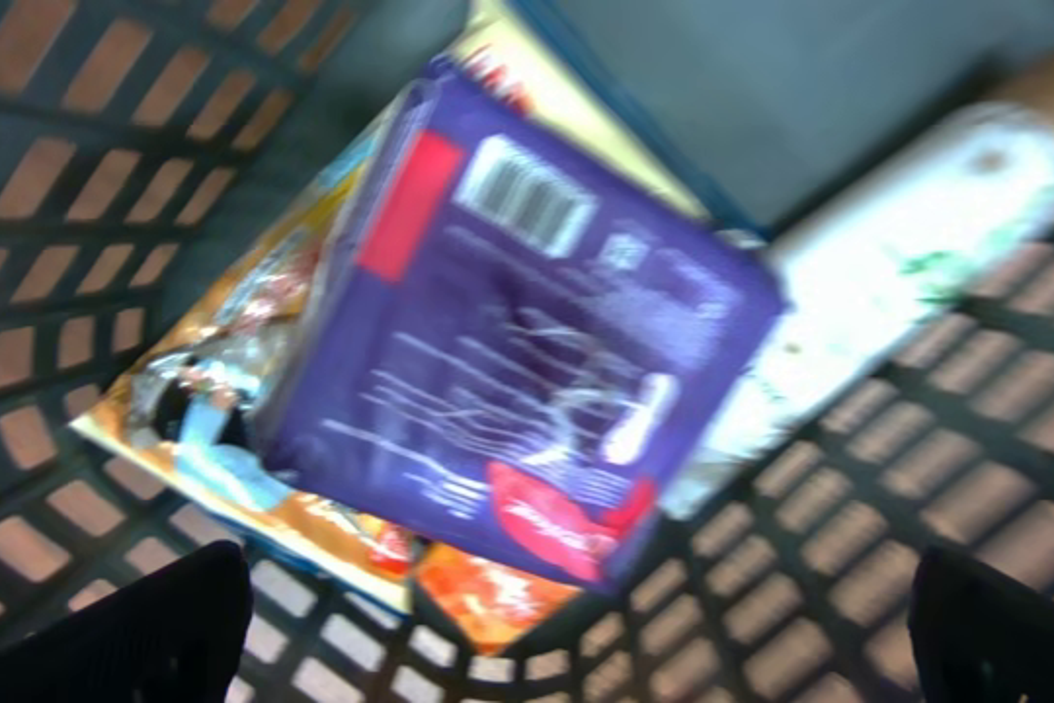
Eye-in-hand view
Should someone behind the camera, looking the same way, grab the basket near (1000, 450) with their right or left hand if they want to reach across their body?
left

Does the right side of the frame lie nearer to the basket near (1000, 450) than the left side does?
yes

